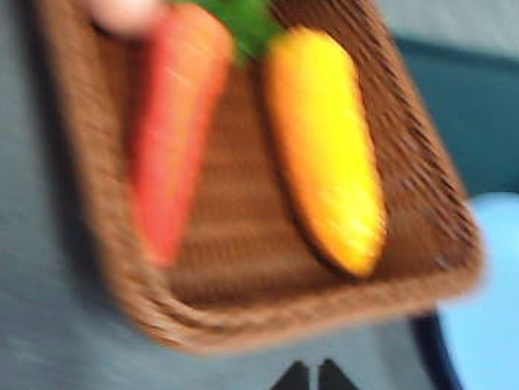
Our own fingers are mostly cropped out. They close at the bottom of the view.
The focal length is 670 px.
The off-center distance of the carrot at 177,127 from the gripper centerline is 0.06 metres left.
To be level with the carrot at 177,127, the gripper must still advance 0.20 metres.
